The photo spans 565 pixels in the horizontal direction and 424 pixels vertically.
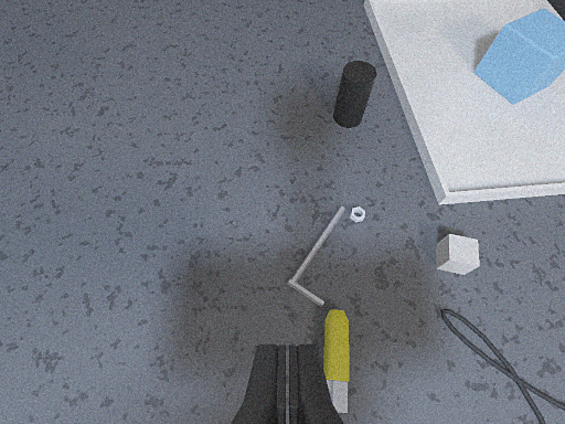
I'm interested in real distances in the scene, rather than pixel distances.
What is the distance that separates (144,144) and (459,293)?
0.863 feet

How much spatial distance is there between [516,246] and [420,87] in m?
0.16

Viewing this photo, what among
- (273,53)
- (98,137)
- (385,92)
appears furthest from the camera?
(273,53)

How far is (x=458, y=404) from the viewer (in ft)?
0.60

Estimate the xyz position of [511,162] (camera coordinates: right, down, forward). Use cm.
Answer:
(18.6, -4.0, 26.0)

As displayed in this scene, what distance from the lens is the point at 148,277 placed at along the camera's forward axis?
0.21 meters

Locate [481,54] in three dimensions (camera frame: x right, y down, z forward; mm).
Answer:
(201, -159, 323)

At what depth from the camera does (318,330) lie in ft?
0.66

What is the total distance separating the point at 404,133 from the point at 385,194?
0.07 metres

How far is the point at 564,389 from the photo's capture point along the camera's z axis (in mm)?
188

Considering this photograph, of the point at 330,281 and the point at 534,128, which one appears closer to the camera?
the point at 330,281

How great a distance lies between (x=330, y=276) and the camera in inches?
8.53

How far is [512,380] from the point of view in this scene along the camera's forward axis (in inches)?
7.47

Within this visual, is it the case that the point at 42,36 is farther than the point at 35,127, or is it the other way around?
the point at 42,36

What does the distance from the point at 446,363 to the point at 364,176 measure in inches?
5.48

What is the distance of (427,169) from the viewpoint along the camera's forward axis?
25.6 centimetres

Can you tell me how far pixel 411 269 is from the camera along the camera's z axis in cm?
22.0
